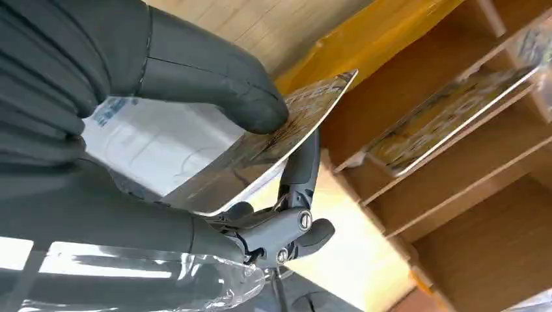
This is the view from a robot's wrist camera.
From the camera, how far is the point at (322, 214)? Reply in plain English.
=> The depth of the point at (322, 214) is 12.0 in.
Give the depth of the point at (335, 189) relative to the camera. Reply in plain English.
=> Seen from the camera, the point at (335, 189) lies at a depth of 11.3 in.
Say how far the point at (322, 214) is from the point at (335, 189). Reply in plain English.
=> A string stretched from the point at (322, 214) to the point at (335, 189) would measure 1.4 in.
